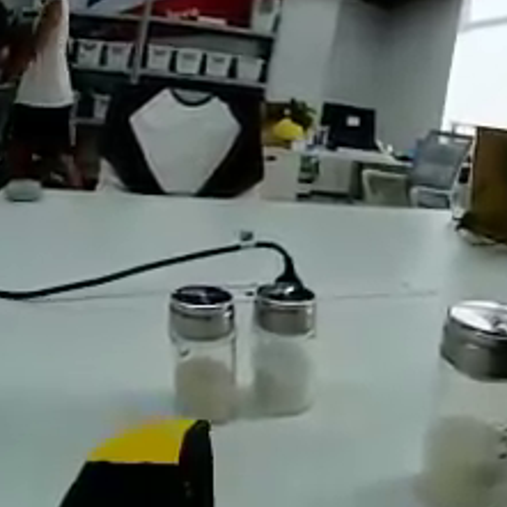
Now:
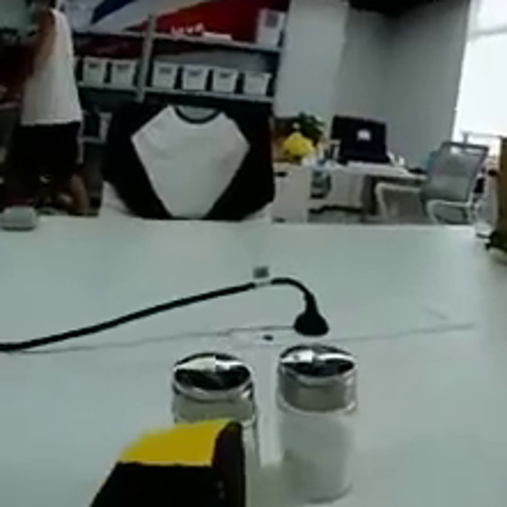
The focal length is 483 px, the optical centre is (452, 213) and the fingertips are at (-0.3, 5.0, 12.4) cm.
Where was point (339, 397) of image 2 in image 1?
[303, 323]
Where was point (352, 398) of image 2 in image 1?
[312, 325]
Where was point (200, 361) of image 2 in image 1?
[191, 290]
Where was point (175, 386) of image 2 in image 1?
[171, 304]
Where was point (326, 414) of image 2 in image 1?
[293, 338]
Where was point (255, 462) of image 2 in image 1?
[231, 384]
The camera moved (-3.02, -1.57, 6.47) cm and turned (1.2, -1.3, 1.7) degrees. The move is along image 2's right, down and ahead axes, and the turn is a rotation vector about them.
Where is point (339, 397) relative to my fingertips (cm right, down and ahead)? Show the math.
In image 1: (303, 323)
Lens distortion: too large to triangulate
Depth: about 23.6 cm
Right of the camera: about -5.9 cm
Down from the camera: about 9.7 cm
From the fingertips = (right, down, depth) - fingertips = (-5.9, 9.7, 23.6) - (-0.3, 5.0, 12.4) = (-5.6, 4.7, 11.2) cm
Between the fingers? no
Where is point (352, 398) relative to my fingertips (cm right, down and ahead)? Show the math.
In image 1: (312, 325)
Lens distortion: too large to triangulate
Depth: about 24.3 cm
Right of the camera: about -5.4 cm
Down from the camera: about 9.9 cm
From the fingertips = (right, down, depth) - fingertips = (-5.4, 9.9, 24.3) - (-0.3, 5.0, 12.4) = (-5.1, 4.9, 11.9) cm
Between the fingers? no
